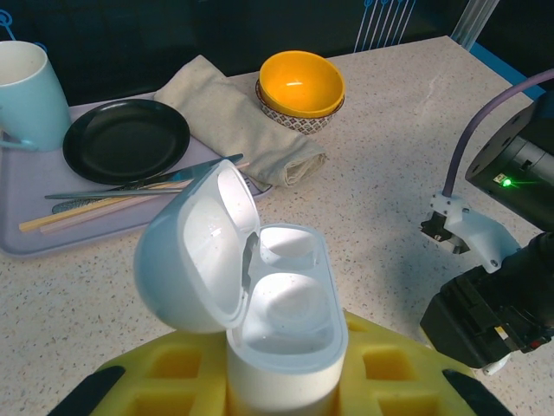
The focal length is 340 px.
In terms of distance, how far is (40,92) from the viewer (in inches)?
14.11

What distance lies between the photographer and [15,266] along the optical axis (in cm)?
33.5

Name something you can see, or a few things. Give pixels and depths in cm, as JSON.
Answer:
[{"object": "mug", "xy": [31, 95], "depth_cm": 35.3}, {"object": "black plate", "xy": [125, 139], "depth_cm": 42.9}, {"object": "folded cloth", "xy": [234, 121], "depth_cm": 44.7}, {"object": "tray", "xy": [52, 247], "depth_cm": 34.5}, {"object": "orange bowl", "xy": [303, 84], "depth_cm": 47.4}]

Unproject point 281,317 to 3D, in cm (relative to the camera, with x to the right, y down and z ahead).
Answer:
(0.1, 2.2, 6.8)

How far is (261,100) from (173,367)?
39.0 centimetres

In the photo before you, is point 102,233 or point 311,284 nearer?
point 311,284

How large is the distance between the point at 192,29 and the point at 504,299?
486mm

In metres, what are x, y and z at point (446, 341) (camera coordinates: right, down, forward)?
(0.140, 0.111, 0.277)

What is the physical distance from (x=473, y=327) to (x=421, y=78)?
485 millimetres

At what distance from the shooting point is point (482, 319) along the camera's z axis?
246 millimetres

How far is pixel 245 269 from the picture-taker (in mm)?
75

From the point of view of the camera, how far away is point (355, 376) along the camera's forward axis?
63 mm

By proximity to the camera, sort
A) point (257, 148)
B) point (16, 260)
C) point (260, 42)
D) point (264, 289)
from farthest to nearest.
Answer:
point (260, 42) > point (257, 148) > point (16, 260) > point (264, 289)

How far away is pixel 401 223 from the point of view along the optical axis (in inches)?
16.23

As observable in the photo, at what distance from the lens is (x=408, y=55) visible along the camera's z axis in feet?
2.11

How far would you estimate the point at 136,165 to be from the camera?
408mm

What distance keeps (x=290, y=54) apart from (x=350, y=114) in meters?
0.13

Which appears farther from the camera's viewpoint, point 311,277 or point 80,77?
point 80,77
